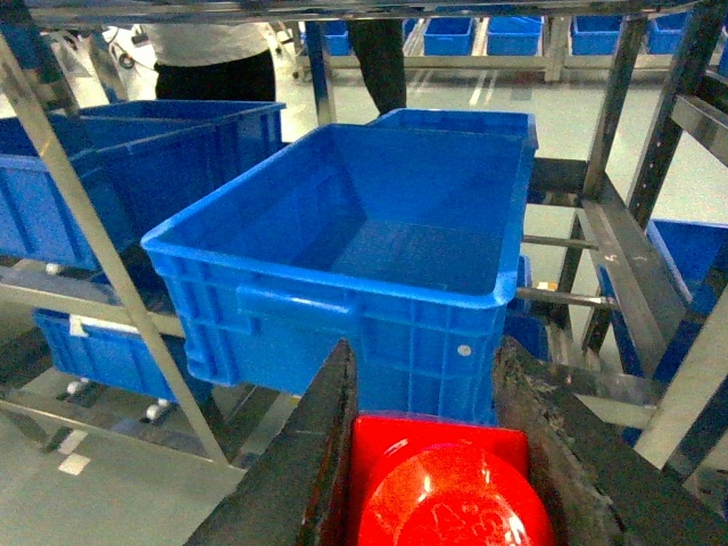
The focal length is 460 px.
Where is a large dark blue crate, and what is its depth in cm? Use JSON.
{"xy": [374, 239], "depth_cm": 74.2}
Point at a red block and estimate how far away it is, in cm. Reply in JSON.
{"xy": [438, 484], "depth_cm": 6.6}
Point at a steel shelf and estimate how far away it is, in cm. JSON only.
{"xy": [64, 189], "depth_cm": 50.3}
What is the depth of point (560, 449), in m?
0.068
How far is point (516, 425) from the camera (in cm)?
8.3
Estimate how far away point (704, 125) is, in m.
0.730
